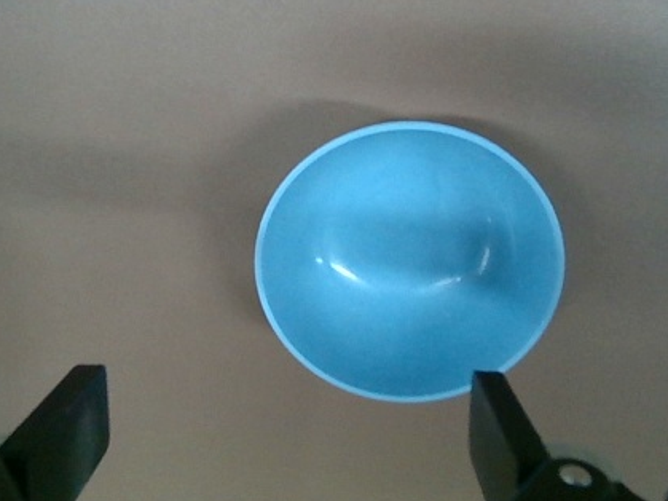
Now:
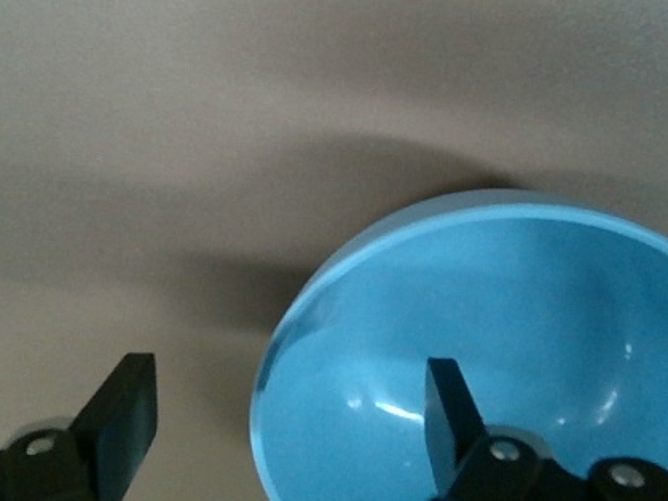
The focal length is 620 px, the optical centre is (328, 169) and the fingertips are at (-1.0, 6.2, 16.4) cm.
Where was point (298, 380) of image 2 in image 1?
[282, 242]
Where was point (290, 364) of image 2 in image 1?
[277, 232]
